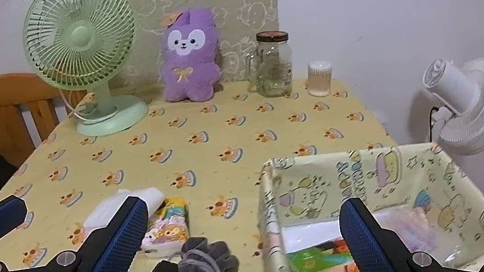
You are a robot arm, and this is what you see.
**Does the purple plush at pixel column 190, row 59 measure less than 74 mm from side to side? Yes or no?**
No

**The grey drawstring pouch at pixel column 206, row 264 is how far from the printed fabric basket at pixel column 381, row 173? I need it in mm. Leave out the unit.**
193

**Give the depth of the folded white cloth at pixel column 106, row 209 relative to the camera. I need it in mm. Leave out the unit.**
282

**Which is closest to the camera between the purple plush at pixel column 190, row 59 and the cartoon tissue pack at pixel column 168, row 229?**
cartoon tissue pack

